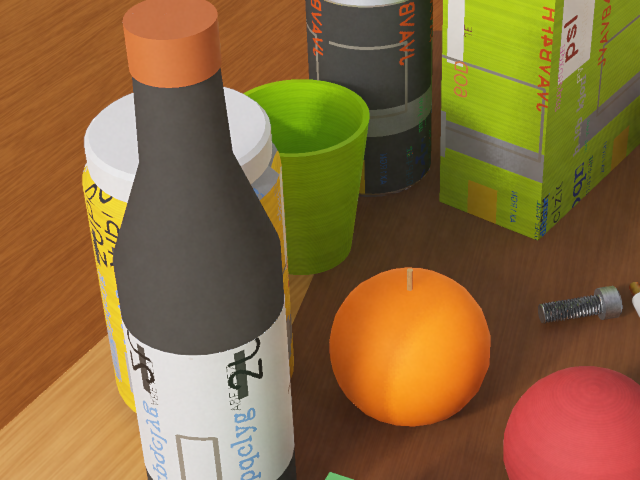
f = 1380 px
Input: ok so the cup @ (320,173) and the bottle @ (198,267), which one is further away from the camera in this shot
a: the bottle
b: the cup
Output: b: the cup
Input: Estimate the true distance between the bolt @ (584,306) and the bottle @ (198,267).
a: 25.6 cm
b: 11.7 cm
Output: a: 25.6 cm
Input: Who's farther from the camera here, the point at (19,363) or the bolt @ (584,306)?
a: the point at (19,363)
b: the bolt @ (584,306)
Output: a: the point at (19,363)
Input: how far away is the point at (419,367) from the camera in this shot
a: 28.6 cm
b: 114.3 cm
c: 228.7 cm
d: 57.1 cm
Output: d: 57.1 cm
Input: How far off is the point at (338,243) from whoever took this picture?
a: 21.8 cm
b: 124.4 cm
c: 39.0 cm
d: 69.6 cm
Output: d: 69.6 cm
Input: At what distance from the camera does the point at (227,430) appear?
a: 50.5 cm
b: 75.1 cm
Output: a: 50.5 cm
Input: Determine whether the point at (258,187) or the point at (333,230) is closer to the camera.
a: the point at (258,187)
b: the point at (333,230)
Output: a: the point at (258,187)
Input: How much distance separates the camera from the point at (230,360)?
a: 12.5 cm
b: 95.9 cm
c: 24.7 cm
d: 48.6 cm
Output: d: 48.6 cm
